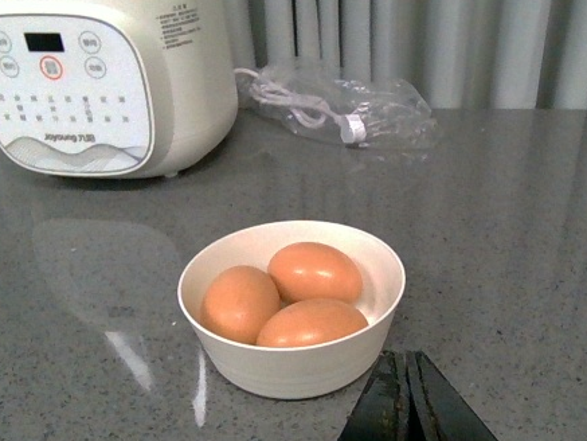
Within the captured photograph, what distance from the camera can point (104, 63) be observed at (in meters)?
0.438

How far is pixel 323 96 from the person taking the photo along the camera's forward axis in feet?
2.038

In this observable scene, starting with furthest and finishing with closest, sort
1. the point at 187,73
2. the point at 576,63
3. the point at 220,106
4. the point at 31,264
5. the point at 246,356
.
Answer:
the point at 576,63, the point at 220,106, the point at 187,73, the point at 31,264, the point at 246,356

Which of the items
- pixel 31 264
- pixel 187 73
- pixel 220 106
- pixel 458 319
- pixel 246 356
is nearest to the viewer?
pixel 246 356

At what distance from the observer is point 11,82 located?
1.506 feet

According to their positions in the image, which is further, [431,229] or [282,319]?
[431,229]

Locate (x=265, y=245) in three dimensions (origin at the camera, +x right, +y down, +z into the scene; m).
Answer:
(-0.016, 0.015, 0.326)

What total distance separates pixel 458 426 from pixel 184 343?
25.7cm

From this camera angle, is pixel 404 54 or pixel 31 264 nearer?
pixel 31 264

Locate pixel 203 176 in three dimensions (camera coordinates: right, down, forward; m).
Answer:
(-0.086, -0.042, 0.530)

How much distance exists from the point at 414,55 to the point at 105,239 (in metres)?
0.477

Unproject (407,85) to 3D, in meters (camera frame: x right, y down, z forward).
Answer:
(0.132, -0.156, 0.616)

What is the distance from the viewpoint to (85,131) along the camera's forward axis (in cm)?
46.8

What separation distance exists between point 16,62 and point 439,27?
47.7 cm

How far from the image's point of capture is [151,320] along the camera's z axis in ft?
1.089

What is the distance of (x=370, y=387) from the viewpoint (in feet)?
0.279

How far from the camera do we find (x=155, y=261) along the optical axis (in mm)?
395

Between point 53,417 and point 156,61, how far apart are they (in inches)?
11.35

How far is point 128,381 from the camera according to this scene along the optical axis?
0.287 meters

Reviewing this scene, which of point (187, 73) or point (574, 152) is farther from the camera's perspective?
point (574, 152)

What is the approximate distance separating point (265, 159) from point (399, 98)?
16.3 cm

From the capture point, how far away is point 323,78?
0.657 metres
